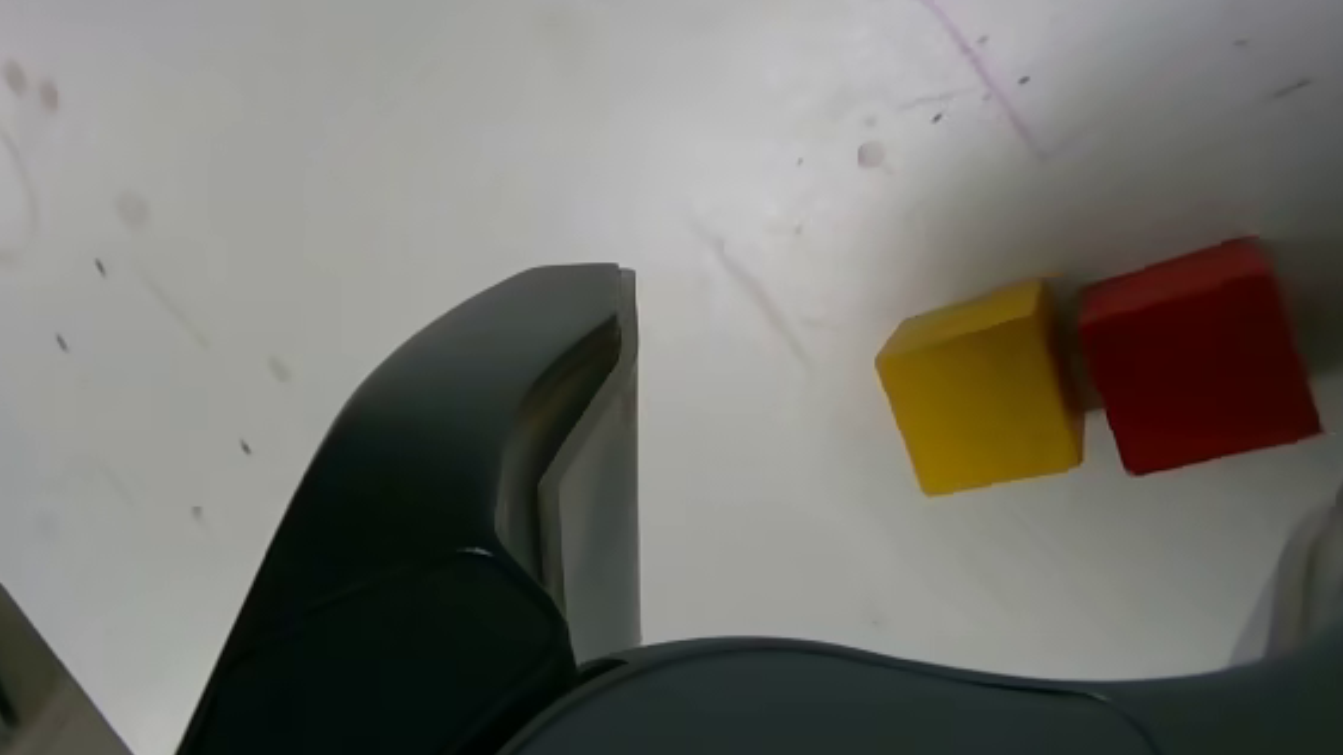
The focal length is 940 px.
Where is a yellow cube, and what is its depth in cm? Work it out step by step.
Location: (985, 388)
Endpoints: (898, 423), (1069, 368)
Size in pixels = √((1069 - 898)² + (423 - 368)²) = 180 px
Physical size ≈ 4.2 cm
Depth = focal length × physical size / size in pixels = 940 × 4.2 / 180 = 21.9 cm
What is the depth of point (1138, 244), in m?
0.230
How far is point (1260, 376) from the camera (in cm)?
19.7
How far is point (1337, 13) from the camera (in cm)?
19.9
